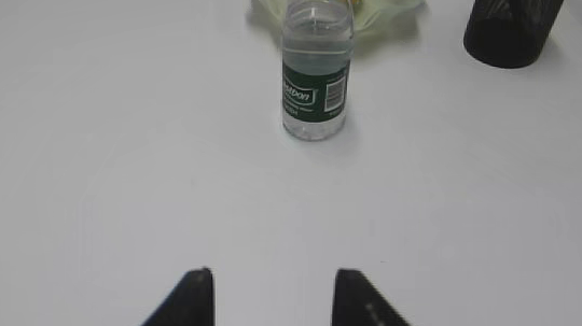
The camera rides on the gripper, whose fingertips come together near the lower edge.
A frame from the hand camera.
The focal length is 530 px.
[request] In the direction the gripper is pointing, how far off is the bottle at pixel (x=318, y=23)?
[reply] 31.6 cm more.
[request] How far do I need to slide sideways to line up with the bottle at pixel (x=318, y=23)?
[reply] Approximately 4.0 cm to the right.
